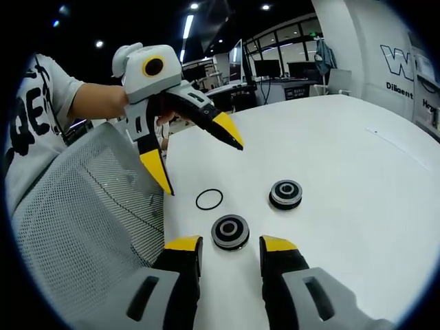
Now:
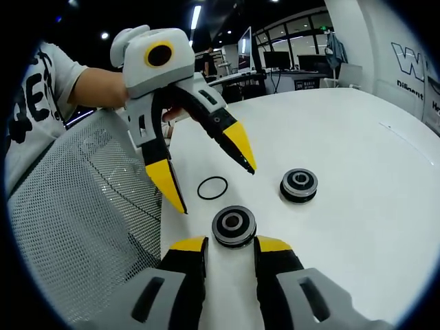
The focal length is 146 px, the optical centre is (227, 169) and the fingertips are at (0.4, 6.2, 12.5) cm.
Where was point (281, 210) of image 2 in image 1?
[270, 216]
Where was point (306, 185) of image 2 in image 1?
[292, 195]
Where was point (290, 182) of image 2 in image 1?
[277, 192]
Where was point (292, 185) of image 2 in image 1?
[279, 195]
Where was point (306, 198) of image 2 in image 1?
[292, 205]
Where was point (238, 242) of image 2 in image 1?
[234, 245]
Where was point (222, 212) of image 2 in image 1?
[220, 220]
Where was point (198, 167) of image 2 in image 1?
[194, 179]
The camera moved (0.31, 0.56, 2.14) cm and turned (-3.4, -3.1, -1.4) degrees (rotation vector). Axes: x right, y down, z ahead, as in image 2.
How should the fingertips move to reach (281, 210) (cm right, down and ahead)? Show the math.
In image 1: (270, 216)
Lens distortion: small
Corrected for the turn = (270, 216) rotated by (3.4, 3.1, 1.4) degrees = (277, 208)
Disparity in x = 277 - 281 = -4 px, too small to triangulate
Depth by eye ~ 14.3 cm
Right of the camera ~ 5.8 cm
Down from the camera ~ 4.3 cm
Offset = (right, down, depth) - fingertips = (5.8, 4.3, 14.3) - (0.4, 6.2, 12.5) = (5.4, -1.9, 1.8) cm
If I closed now, would that point be between the fingertips? no
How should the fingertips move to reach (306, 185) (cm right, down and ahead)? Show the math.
In image 1: (292, 195)
Lens distortion: too large to triangulate
Depth by eye ~ 13.7 cm
Right of the camera ~ 8.3 cm
Down from the camera ~ 1.8 cm
Offset = (right, down, depth) - fingertips = (8.3, 1.8, 13.7) - (0.4, 6.2, 12.5) = (7.9, -4.4, 1.2) cm
If I closed now, would that point be between the fingertips? no
